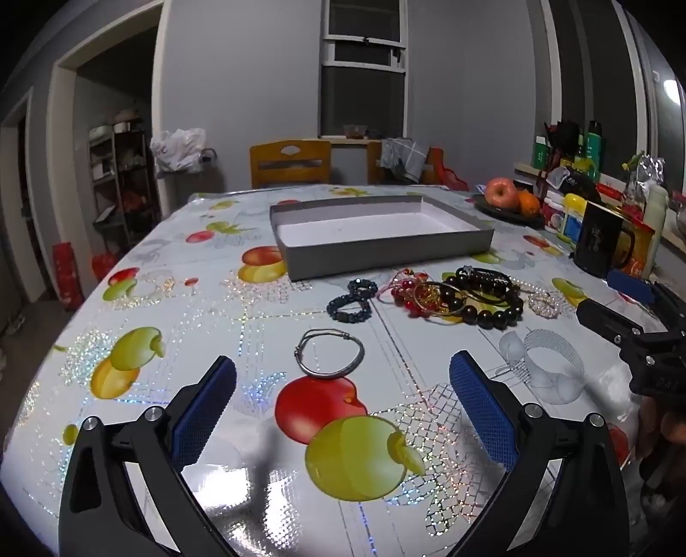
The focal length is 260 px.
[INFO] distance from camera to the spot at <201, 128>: 100.4 centimetres
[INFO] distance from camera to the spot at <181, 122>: 105.0 centimetres
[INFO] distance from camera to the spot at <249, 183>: 133.1 centimetres
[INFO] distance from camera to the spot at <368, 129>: 131.0 centimetres
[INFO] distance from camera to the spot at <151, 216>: 205.9 centimetres
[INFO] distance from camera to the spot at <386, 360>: 17.8 centimetres
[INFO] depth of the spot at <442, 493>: 9.3 centimetres
